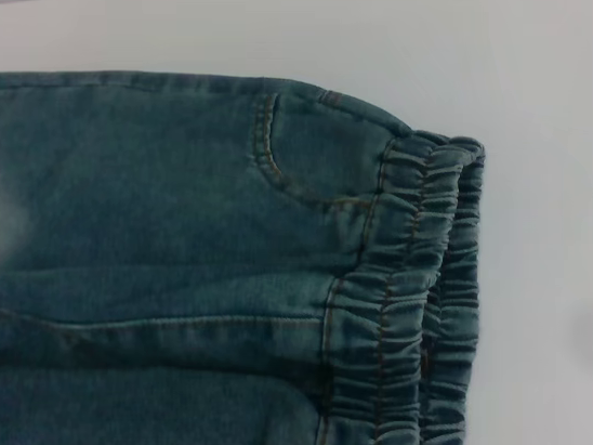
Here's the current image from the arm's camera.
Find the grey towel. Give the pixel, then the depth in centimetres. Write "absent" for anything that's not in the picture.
absent
Do you have the waist in sight? (Y/N)
Y
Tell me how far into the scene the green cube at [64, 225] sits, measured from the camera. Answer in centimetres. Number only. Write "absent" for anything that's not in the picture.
absent
